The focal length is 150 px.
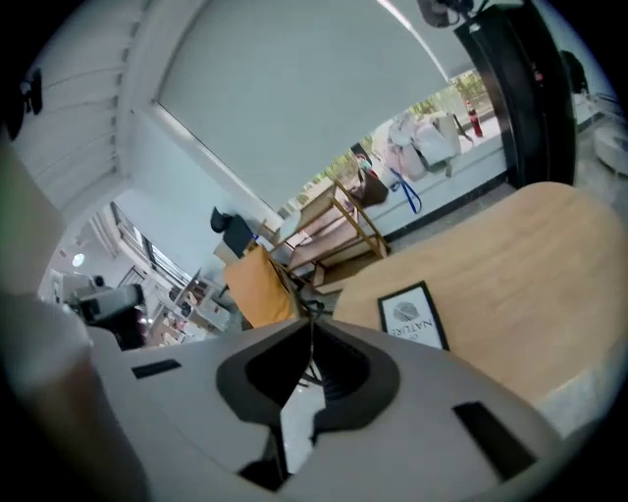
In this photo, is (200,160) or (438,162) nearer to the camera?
(438,162)

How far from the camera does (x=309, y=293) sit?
54.31 inches

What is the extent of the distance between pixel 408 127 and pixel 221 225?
1.529m

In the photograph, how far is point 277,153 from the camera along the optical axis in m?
1.010

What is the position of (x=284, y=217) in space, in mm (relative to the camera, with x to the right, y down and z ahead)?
(-302, -309, 1437)

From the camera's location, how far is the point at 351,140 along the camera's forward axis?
0.867 metres

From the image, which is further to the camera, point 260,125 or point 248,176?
point 248,176

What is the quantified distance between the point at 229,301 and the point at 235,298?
5.720ft

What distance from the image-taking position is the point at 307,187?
4.603 feet

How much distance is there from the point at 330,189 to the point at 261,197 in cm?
77.1

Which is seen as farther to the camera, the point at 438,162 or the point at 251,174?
the point at 251,174

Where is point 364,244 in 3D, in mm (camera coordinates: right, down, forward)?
(396, -30, 1147)

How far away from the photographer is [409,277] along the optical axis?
40.9 centimetres

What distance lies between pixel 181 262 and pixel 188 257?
1.490 feet

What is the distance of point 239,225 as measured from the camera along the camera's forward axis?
1082mm

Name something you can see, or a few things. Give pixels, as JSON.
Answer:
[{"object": "table", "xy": [531, 264]}]

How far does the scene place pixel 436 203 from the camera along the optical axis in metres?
0.826

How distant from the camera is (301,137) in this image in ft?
2.983
